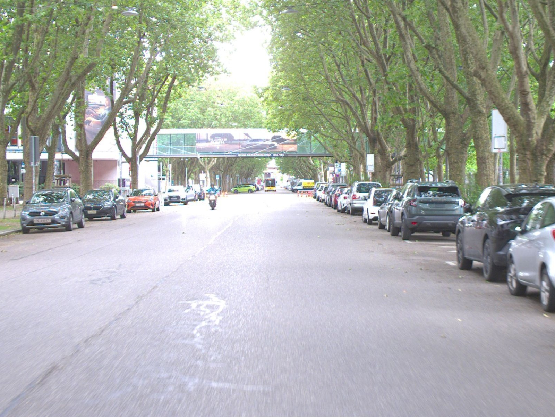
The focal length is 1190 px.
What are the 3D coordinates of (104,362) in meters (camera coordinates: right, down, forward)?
(-1.52, 1.34, 10.50)

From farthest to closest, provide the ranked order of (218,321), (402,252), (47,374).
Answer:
(402,252), (218,321), (47,374)

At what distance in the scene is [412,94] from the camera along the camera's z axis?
2215 inches

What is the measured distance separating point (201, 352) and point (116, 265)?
1235 cm

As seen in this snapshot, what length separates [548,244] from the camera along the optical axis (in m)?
15.8

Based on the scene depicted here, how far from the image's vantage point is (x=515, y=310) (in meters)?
15.9

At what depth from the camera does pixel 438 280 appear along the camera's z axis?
20.5 m

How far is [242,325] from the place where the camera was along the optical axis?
1338cm

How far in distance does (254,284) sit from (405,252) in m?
9.48

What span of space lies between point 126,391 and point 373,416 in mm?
1994

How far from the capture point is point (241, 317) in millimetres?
14205

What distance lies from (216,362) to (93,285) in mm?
8275

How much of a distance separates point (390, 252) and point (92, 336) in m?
16.2

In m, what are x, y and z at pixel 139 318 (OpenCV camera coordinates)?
(-1.61, 1.27, 13.93)

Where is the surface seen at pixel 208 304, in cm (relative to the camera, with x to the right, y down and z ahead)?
(-91, 126, 1567)

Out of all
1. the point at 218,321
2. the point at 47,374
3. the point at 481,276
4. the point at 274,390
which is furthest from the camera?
the point at 481,276

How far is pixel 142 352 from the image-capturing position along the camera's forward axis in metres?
11.2

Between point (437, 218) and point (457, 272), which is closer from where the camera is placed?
point (457, 272)

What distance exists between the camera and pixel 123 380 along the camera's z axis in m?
9.61

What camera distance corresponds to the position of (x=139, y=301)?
628 inches

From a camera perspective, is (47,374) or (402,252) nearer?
(47,374)

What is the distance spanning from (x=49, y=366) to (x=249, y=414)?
8.90 ft

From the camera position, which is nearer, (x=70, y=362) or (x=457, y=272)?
(x=70, y=362)
